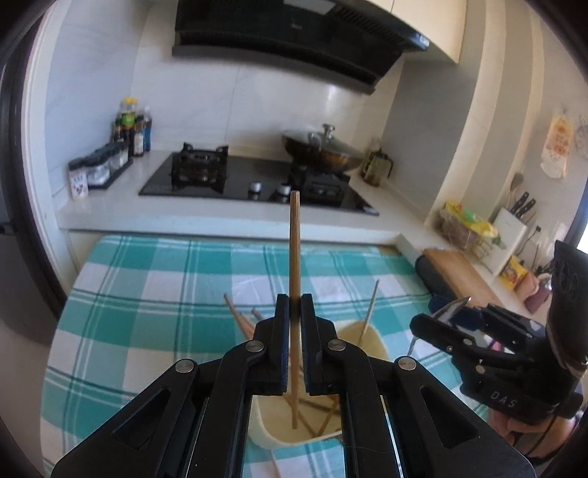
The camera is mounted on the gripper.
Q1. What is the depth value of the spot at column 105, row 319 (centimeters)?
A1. 27.5

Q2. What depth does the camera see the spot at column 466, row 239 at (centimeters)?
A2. 68.1

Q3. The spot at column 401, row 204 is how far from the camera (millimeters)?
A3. 935

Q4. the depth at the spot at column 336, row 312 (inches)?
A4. 17.1

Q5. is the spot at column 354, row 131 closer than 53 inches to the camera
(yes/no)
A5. Yes.

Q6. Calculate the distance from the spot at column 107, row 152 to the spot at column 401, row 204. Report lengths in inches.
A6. 45.4

